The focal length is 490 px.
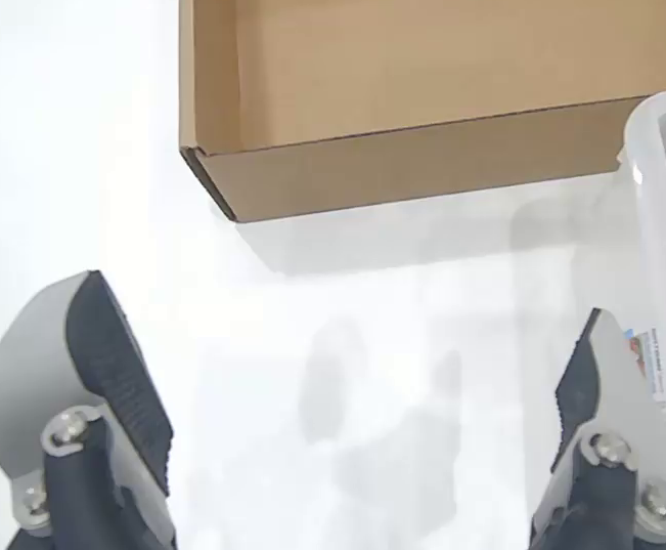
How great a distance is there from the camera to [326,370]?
236 mm

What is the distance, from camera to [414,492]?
0.212 meters

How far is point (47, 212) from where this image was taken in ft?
0.916

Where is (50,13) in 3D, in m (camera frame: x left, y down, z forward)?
(0.198, -0.183, 0.335)

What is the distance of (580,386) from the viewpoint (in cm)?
10.5

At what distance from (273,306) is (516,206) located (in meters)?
0.135

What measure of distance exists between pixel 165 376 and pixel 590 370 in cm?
19.8

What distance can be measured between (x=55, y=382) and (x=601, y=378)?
0.346 ft

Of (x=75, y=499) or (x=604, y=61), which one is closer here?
(x=75, y=499)

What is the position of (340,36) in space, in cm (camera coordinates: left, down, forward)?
(-0.5, -14.8, 30.8)

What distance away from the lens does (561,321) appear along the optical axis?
0.768 feet

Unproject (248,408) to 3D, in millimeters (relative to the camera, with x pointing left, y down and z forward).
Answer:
(41, 64, 233)

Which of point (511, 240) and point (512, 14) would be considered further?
point (512, 14)

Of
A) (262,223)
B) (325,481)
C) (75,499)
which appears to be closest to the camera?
(75,499)

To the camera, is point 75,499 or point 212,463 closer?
point 75,499

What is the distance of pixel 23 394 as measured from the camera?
85 millimetres

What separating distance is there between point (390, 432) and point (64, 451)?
0.166 m

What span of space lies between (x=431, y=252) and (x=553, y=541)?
18.7 cm

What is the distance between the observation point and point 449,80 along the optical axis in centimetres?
29.0

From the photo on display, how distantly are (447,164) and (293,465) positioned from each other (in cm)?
15.7

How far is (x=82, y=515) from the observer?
2.81 inches

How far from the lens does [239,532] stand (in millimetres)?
214

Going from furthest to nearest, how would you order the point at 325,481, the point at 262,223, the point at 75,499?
1. the point at 262,223
2. the point at 325,481
3. the point at 75,499
